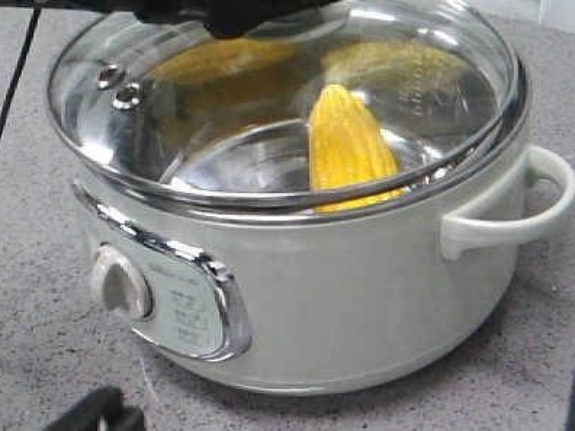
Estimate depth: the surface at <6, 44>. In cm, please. 77.0 cm
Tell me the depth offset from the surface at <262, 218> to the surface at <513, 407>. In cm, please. 7.8 cm
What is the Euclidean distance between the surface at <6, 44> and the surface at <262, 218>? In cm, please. 58.4 cm
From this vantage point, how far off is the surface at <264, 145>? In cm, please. 44.7 cm
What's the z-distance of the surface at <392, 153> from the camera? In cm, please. 40.6 cm
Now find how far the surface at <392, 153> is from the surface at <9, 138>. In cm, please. 36.5 cm
